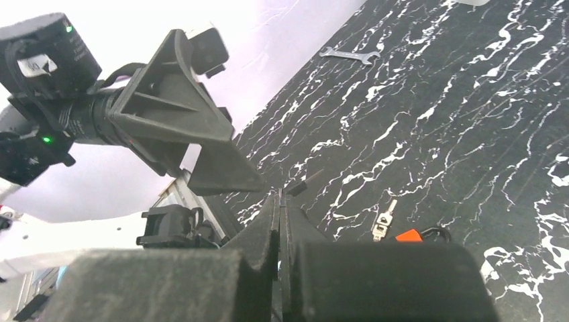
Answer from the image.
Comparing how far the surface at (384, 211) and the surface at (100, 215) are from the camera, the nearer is the surface at (384, 211).
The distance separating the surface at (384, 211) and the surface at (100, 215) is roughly 66.3 centimeters.
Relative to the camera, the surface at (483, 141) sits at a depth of 38.4 centimeters.
